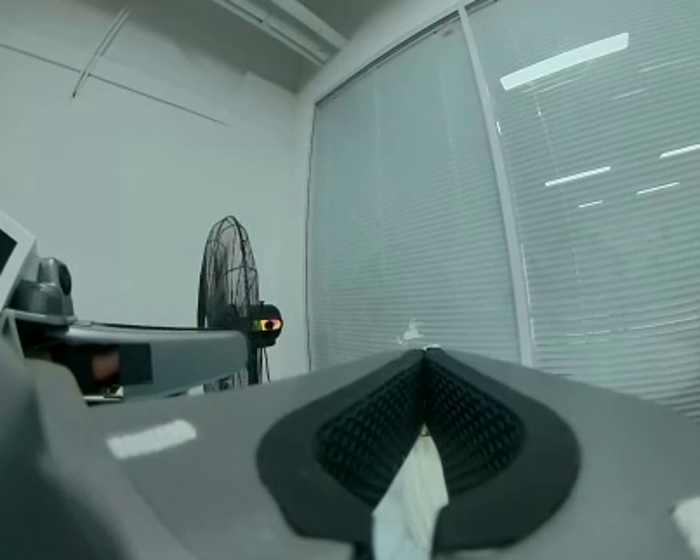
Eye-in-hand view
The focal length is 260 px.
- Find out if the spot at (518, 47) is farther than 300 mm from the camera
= yes
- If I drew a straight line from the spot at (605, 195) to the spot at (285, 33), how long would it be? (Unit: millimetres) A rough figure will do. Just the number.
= 1959
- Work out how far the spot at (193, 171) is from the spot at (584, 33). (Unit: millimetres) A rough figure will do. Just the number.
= 1902
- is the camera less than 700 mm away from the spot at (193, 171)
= no
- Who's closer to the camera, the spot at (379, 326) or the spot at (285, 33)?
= spot at (379, 326)
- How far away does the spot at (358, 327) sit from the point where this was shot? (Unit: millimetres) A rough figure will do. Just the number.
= 1184
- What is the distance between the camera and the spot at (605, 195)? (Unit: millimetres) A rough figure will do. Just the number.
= 455
